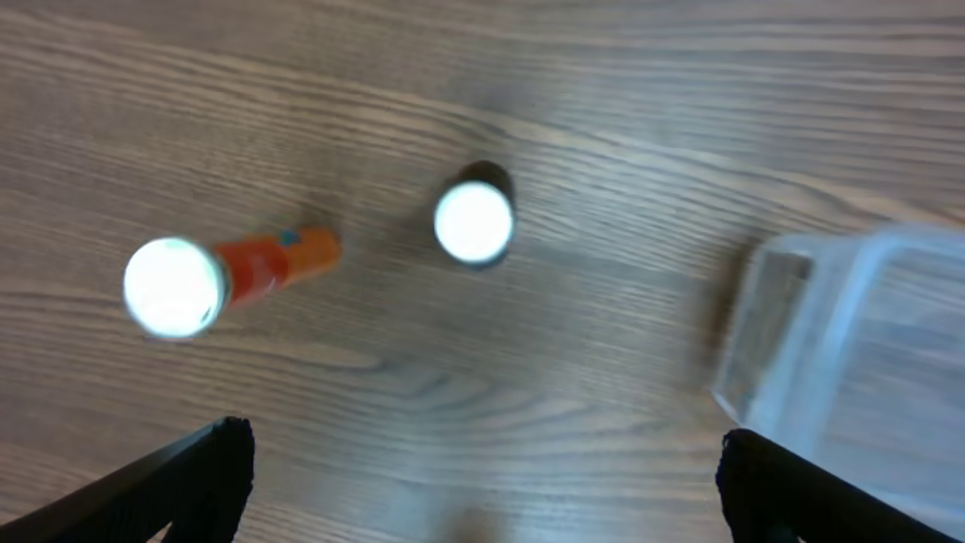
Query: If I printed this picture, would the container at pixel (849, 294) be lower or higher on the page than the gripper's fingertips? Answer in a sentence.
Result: In the picture, the container at pixel (849, 294) appears higher than the gripper's fingertips.
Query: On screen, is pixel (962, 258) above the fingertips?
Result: Yes.
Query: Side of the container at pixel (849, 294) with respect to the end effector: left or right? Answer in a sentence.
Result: To grasp the container at pixel (849, 294), the jaws have to slide right.
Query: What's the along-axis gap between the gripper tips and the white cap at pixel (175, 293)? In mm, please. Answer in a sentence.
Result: The fingertips would come level with the white cap at pixel (175, 293) after a forward move of 76 mm.
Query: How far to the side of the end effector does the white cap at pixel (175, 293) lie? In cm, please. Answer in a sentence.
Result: Laterally, the white cap at pixel (175, 293) lies away from the gripper tips by 10.6 cm to the left.
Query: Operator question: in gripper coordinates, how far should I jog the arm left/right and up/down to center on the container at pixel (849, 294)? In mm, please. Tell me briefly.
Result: Shift 146 mm to the right and 20 mm down.
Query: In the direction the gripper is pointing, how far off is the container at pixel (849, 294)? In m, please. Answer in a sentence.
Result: In the pointing direction, the distance still to close between the jaws and the container at pixel (849, 294) is 0.099 m.
